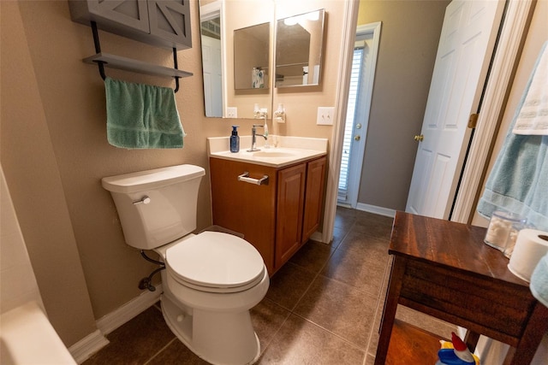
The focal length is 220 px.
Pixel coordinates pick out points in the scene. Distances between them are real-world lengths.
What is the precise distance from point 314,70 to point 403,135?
4.22 ft

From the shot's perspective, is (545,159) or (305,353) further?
(305,353)

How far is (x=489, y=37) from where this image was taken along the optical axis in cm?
117

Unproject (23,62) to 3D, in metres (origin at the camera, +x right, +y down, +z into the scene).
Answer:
(-0.80, -0.38, 0.69)

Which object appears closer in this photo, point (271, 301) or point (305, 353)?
point (305, 353)

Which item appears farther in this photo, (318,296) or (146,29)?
(318,296)

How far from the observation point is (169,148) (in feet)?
3.67

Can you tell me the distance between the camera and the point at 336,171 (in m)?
1.79

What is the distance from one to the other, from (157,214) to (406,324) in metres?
1.35

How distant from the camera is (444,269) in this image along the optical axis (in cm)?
60

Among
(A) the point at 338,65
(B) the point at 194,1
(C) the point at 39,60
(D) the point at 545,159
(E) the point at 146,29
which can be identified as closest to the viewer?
(D) the point at 545,159

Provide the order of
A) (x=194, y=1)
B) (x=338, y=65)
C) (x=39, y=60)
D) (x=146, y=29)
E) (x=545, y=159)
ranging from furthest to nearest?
(x=338, y=65) → (x=194, y=1) → (x=146, y=29) → (x=39, y=60) → (x=545, y=159)

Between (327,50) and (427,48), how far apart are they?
1.18 m

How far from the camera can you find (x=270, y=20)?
69.6 inches

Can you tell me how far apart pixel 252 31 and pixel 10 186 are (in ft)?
5.72

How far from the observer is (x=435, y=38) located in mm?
2033

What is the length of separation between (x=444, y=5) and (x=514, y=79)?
1524mm

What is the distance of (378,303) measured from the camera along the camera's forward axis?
1.33 meters

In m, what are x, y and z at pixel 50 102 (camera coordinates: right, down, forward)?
(-0.81, -0.29, 0.79)

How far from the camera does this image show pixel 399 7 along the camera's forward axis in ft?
6.93

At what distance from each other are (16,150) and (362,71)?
2.72 m

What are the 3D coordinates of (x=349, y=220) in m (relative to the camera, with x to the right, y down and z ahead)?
(0.86, 0.43, 2.46)

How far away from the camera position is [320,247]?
6.31 feet
